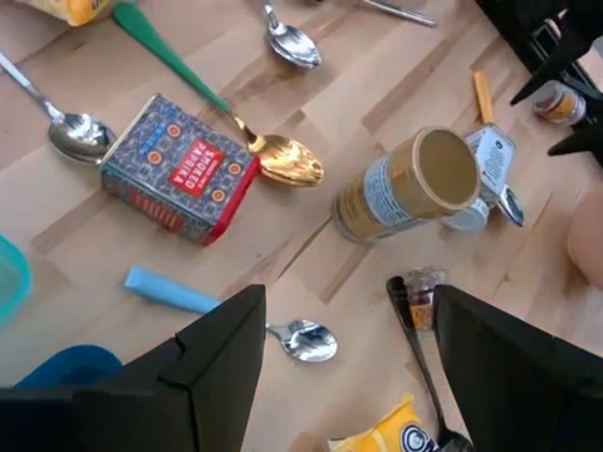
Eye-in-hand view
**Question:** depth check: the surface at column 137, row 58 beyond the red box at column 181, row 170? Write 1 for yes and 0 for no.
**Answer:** 1

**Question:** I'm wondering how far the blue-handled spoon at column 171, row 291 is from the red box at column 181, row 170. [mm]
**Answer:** 79 mm

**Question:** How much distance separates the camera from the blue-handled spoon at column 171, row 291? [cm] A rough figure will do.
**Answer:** 27 cm

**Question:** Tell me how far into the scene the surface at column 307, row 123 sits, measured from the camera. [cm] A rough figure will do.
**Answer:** 36 cm

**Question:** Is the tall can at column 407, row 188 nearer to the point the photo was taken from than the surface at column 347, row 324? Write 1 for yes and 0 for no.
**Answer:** 1

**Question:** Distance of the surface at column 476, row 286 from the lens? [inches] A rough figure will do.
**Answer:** 16 in

